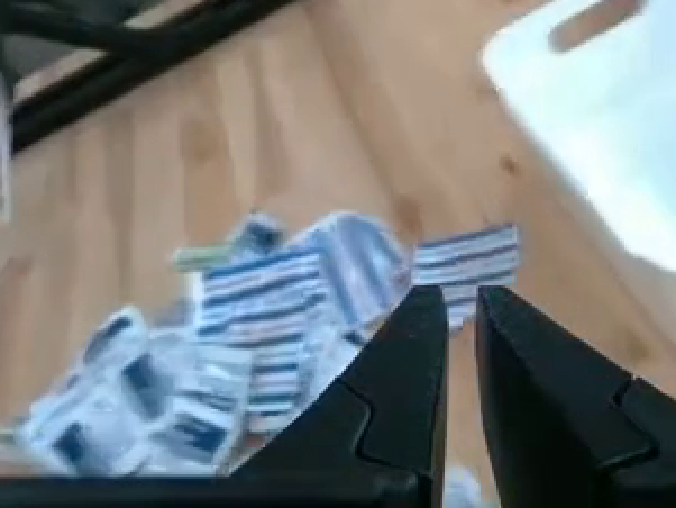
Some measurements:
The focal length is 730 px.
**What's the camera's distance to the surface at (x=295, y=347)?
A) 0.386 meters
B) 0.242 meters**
A) 0.386 meters

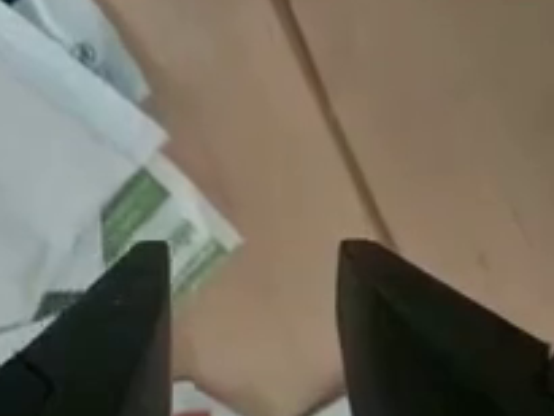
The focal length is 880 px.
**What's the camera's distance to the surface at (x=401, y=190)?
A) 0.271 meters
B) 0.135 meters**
B) 0.135 meters

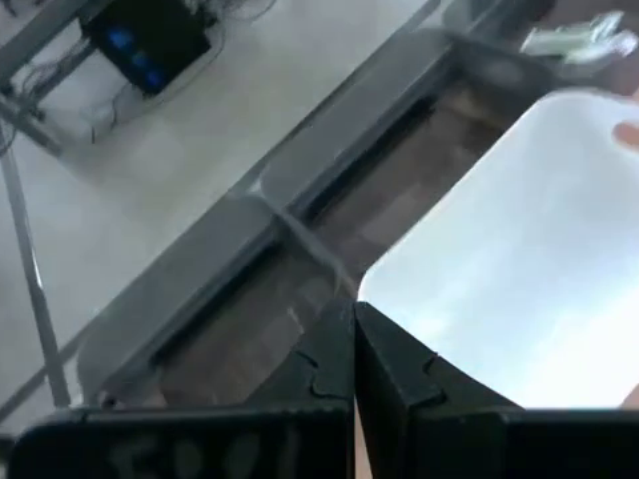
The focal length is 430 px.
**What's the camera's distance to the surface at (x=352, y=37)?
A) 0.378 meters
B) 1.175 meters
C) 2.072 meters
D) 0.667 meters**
C) 2.072 meters

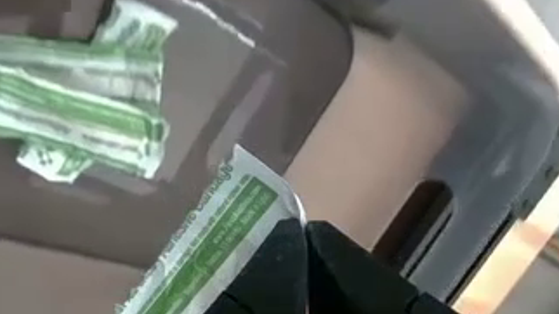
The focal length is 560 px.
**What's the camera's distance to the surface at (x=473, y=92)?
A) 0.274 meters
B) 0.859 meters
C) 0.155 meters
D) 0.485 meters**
A) 0.274 meters

